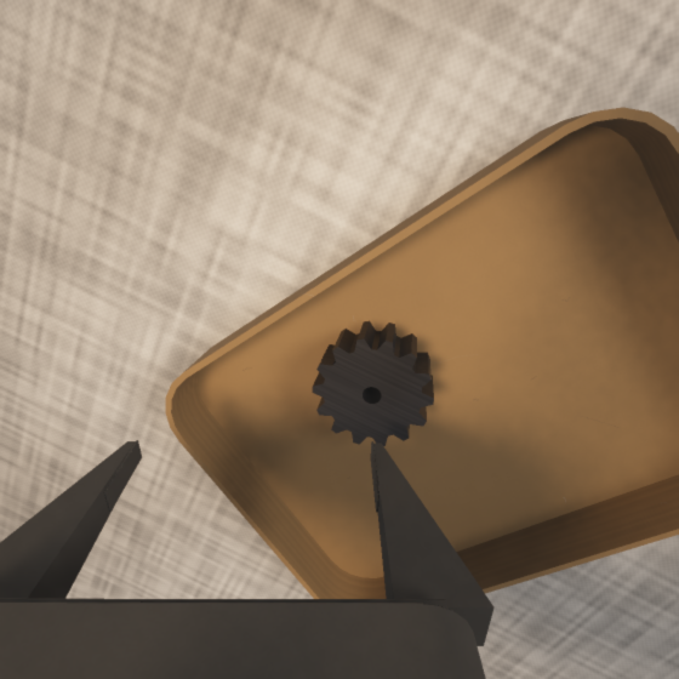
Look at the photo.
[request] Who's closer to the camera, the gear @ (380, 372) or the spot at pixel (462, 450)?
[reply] the gear @ (380, 372)
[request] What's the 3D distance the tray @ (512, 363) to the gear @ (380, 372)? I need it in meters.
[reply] 0.060 m
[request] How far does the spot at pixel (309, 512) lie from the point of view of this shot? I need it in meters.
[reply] 0.242 m
